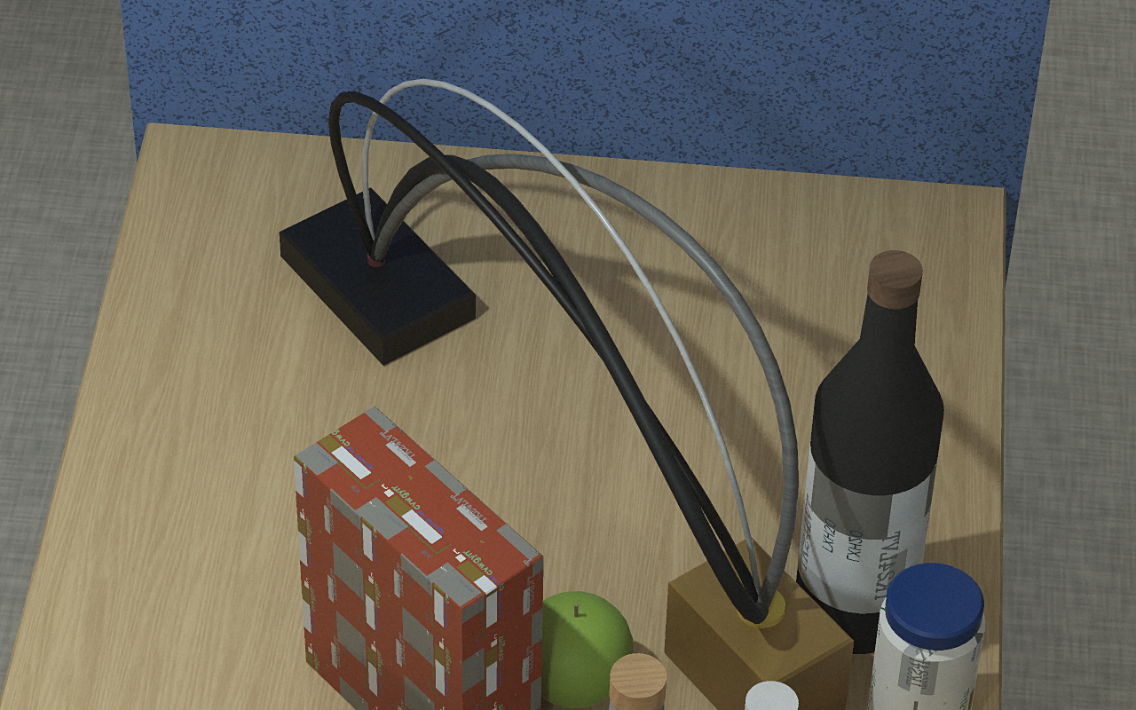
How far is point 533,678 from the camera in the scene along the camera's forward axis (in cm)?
202.4

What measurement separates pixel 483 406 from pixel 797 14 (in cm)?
34.0

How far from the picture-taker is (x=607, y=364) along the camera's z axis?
2.04 metres

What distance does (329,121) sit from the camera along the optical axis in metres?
2.23

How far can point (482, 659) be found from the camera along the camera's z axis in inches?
77.53

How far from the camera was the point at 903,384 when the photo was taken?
2.00 meters

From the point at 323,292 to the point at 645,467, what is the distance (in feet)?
0.85

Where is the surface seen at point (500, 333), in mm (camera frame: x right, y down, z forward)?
(-45, -15, 2330)

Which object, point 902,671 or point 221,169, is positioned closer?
point 902,671

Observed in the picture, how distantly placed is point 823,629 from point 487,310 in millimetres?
394

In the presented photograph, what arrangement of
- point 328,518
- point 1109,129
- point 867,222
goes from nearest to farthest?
point 328,518
point 867,222
point 1109,129

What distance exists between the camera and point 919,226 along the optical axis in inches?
94.71

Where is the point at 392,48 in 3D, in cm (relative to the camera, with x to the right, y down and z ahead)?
(-12.0, -21.1, 239.0)

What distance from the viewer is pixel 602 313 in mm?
2343

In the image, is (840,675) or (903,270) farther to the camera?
(840,675)

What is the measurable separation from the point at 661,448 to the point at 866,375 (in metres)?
0.13

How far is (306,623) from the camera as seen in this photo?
2105 millimetres
